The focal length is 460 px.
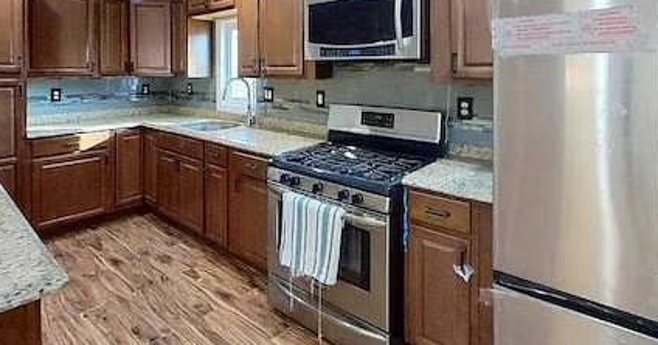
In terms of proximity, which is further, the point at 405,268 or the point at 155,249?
the point at 155,249

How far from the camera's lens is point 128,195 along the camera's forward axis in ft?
13.1

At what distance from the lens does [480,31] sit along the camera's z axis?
208 centimetres

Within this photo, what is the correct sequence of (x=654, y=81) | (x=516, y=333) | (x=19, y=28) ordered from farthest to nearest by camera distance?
(x=19, y=28) > (x=516, y=333) > (x=654, y=81)

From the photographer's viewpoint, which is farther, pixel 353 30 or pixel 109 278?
pixel 109 278

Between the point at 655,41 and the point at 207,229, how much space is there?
2.85m

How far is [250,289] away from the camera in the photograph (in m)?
2.88

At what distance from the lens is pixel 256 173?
287 cm

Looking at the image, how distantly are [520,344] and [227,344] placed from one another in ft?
4.40

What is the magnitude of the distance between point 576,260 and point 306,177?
1.25 m

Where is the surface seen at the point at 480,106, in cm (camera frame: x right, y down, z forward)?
(77, -35, 245)

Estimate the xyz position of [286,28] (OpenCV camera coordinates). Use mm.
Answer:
(-286, -946, 2974)

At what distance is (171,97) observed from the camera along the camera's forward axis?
16.1 feet

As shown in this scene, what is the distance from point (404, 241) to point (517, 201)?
647 mm

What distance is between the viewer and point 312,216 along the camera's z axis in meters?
2.27

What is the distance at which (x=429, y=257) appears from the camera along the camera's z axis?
2.04 m

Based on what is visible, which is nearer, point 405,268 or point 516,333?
point 516,333

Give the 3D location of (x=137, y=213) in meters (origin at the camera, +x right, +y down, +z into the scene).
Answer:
(-1.78, 0.38, 4.18)

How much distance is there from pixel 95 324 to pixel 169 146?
5.38 ft

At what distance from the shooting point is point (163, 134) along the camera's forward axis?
12.4ft

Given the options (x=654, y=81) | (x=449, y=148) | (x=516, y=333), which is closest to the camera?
(x=654, y=81)

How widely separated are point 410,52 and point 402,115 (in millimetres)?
464

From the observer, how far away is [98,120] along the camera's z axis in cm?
429
